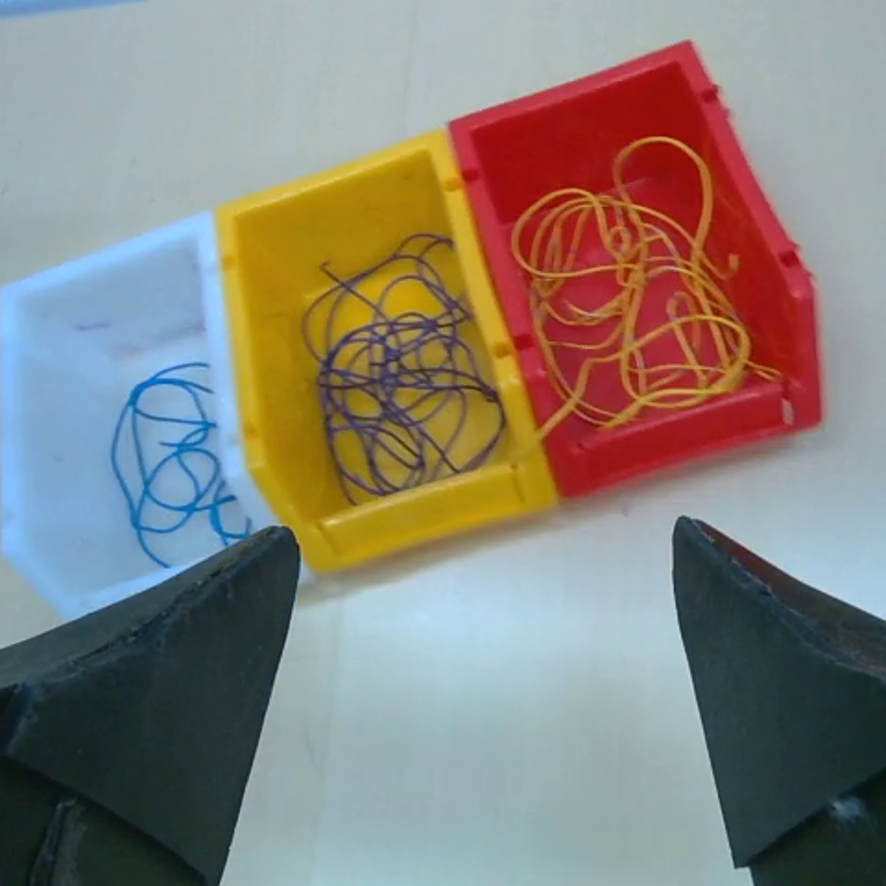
estimated width of the yellow bin at (346,216) - 4.7 in
the yellow bin at (346,216) max extent - 7.1 in
spatial distance the yellow bin at (346,216) to the white bin at (95,323) - 5.9 in
